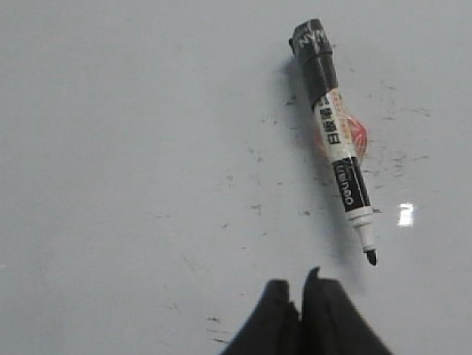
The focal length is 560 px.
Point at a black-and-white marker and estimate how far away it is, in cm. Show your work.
Pixel: (337, 140)
Opposite edges: (303, 23), (373, 238)
Size in pixels = √((373 - 303)² + (238 - 23)²) = 226 px
Physical size ≈ 12.1 cm
Depth = focal length × physical size / size in pixels = 560 × 12.1 / 226 = 30.0 cm
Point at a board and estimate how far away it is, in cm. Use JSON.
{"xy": [76, 115], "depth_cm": 34.6}
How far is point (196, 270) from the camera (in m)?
0.331
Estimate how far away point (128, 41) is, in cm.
34.7
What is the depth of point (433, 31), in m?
0.332
